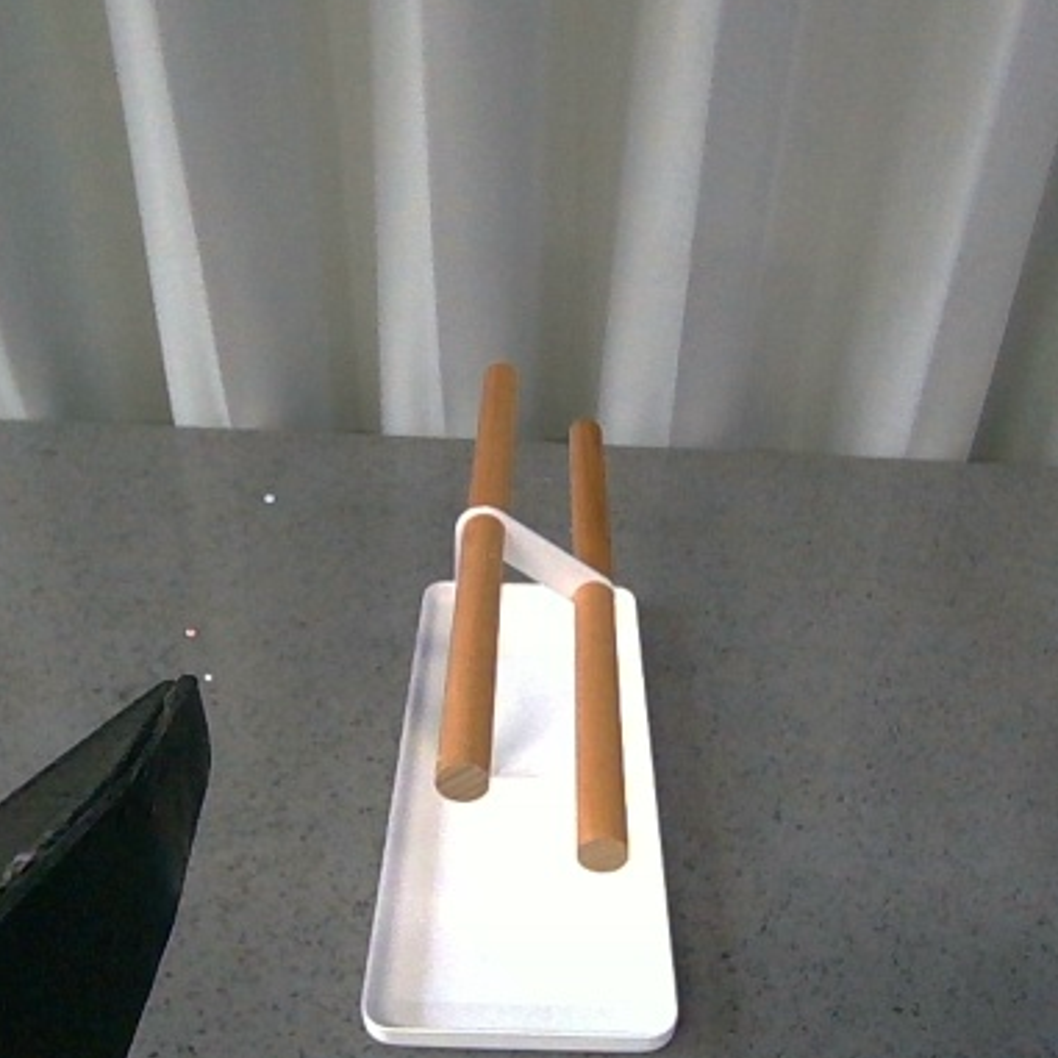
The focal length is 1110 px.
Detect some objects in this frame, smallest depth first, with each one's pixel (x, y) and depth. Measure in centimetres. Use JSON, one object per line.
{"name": "brown wooden stick", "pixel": [601, 773], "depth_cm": 30.8}
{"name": "brown wooden stick", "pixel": [467, 709], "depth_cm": 30.9}
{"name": "white strap", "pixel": [526, 551], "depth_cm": 39.2}
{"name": "white plastic tray", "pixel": [490, 928], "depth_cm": 40.1}

